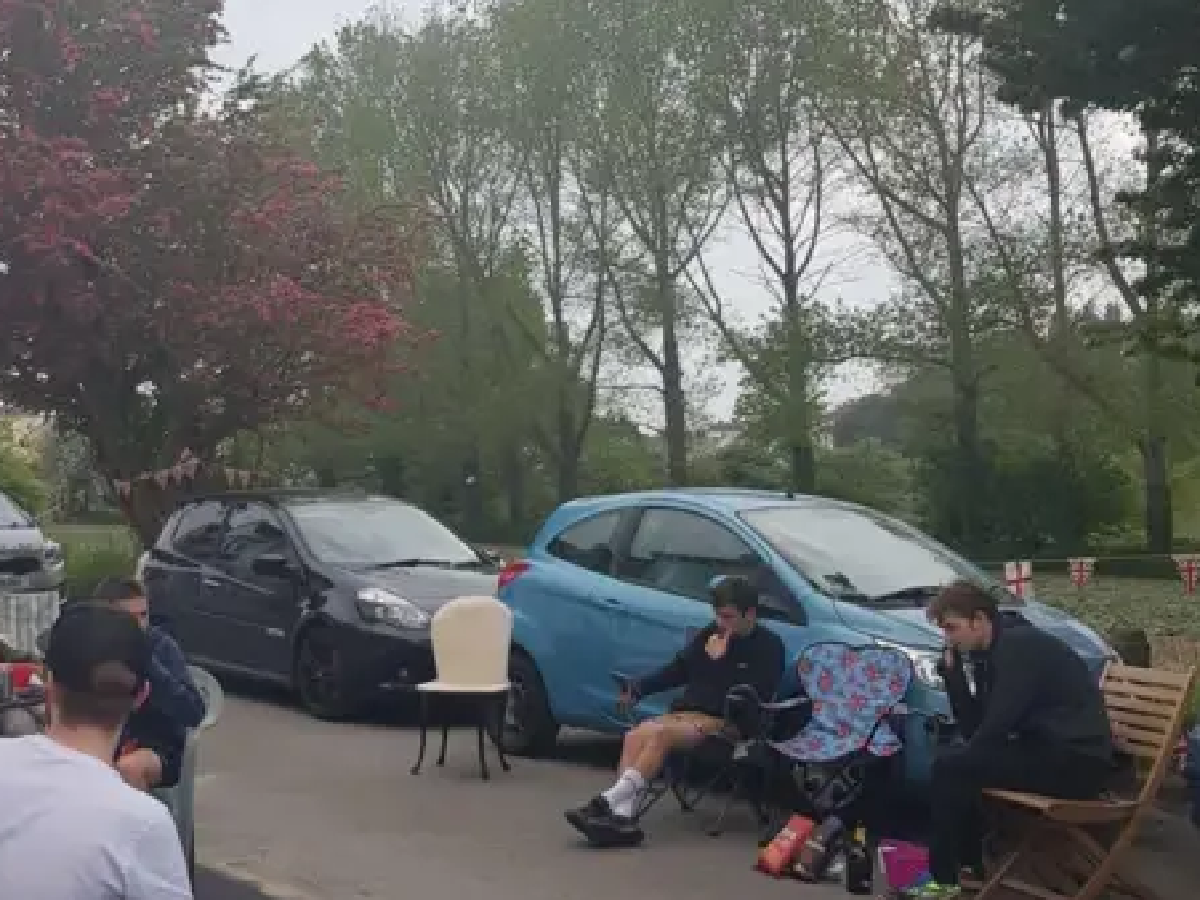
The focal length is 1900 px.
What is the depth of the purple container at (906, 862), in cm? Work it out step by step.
Edges: (878, 865), (928, 865)
Actual size: about 20.9 cm
Apparent size = 928 - 878 = 50 px
Depth = focal length * actual size / apparent size = 1900 * 20.9 / 50 = 794.2 cm
